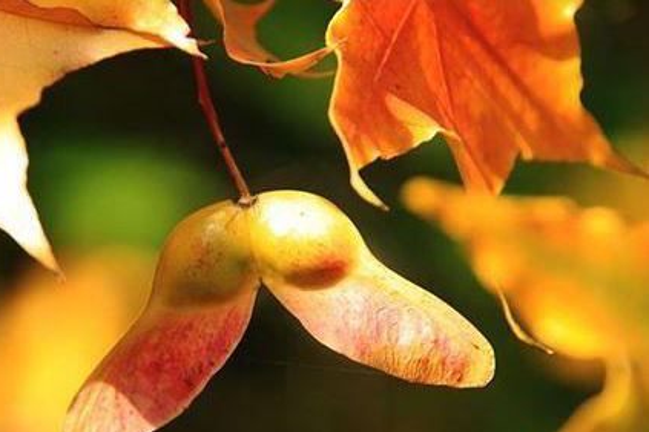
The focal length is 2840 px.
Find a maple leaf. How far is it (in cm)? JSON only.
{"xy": [551, 265], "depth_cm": 40.1}
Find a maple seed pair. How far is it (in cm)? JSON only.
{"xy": [227, 299], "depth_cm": 32.1}
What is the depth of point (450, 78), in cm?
34.8
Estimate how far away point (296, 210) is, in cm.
32.5
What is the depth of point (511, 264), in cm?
39.9
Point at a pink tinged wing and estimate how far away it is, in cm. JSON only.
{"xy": [393, 328], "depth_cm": 31.8}
